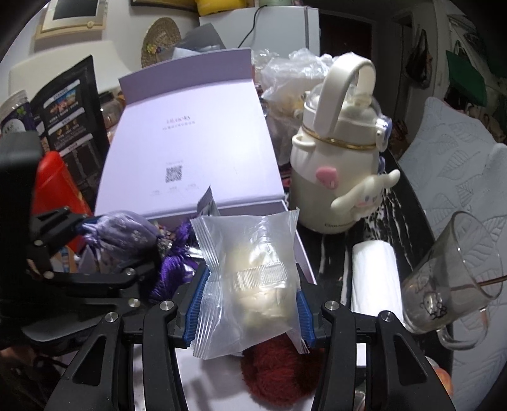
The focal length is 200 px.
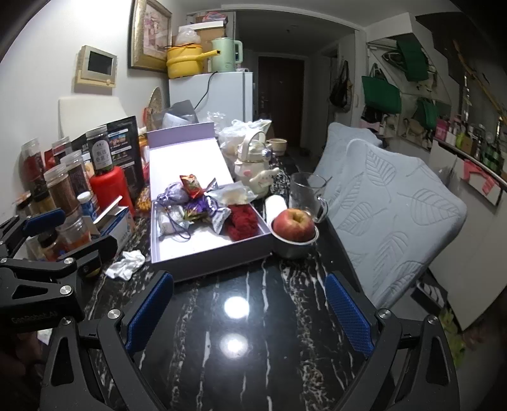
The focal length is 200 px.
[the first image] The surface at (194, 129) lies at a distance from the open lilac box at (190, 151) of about 35 millimeters.
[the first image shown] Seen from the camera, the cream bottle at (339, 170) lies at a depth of 151 millimeters.
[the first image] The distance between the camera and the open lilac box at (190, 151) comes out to 206 millimeters.
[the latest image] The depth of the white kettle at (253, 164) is 493 millimeters.
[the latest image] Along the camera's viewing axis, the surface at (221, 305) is 286 millimeters out.
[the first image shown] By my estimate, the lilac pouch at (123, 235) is 129 millimeters from the camera.
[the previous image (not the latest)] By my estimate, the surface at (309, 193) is 180 millimeters from the camera.
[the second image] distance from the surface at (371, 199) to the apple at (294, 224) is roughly 302 millimeters
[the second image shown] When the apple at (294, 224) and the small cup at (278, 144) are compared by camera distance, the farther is the small cup.
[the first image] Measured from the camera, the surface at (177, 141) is 212 millimeters away.
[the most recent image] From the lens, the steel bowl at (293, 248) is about 337 millimeters away.
